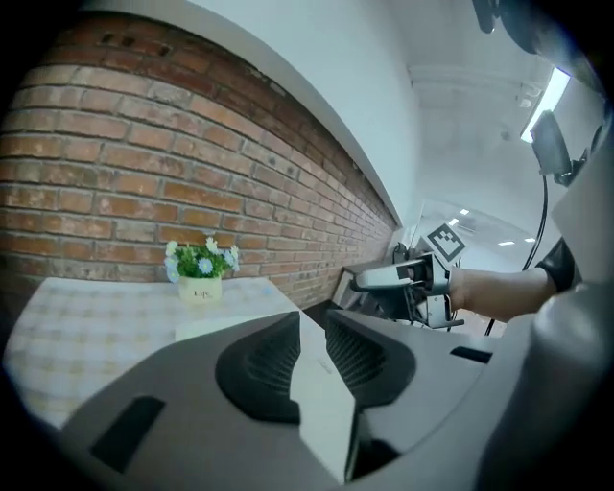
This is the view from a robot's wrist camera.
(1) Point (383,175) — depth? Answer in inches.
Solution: approximately 33.5 inches
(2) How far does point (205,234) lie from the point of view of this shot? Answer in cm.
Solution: approximately 38.1 centimetres
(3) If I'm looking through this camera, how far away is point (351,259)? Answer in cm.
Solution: approximately 127.3 centimetres
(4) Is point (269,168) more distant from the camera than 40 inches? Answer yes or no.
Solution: no
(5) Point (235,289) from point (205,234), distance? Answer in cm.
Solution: approximately 20.5 centimetres
